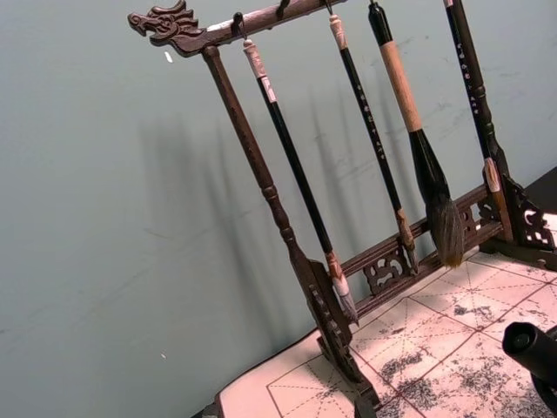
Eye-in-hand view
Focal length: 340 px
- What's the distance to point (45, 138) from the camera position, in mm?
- The depth is 292 mm.
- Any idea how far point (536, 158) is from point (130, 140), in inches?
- My estimate is 21 in.
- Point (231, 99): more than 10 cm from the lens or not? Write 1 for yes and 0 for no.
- 1
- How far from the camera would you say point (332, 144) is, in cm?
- Estimated at 38 cm.
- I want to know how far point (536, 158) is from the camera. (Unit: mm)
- Maybe 484 mm.
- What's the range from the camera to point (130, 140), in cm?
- That's 31 cm.
